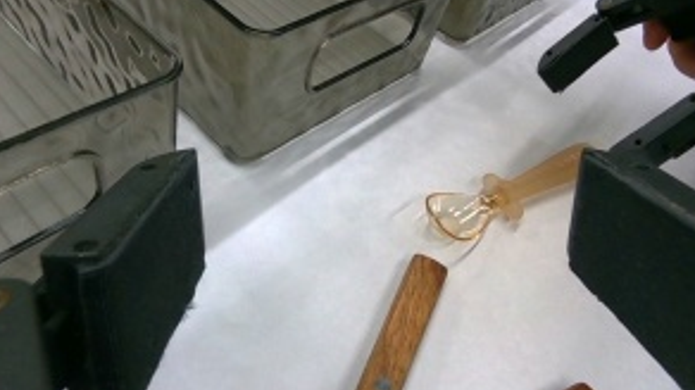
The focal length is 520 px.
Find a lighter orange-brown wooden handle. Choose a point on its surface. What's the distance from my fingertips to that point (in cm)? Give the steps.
Where the fingertips would meet: pixel (388, 177), depth ≈ 11.4 cm
Lighter orange-brown wooden handle: pixel (389, 362), depth ≈ 18.3 cm
Ahead = object depth − fingertip depth = 18.3 − 11.4 = 6.9 cm
Right of the fingertips ≈ 0.6 cm
Down from the fingertips ≈ 7.0 cm
Straight-line distance = √(ahead² + right² + down²) = √(6.9² + 0.6² + 7.0²) = 9.8 cm
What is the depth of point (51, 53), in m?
0.248
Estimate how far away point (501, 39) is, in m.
0.379
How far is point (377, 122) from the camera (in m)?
0.285
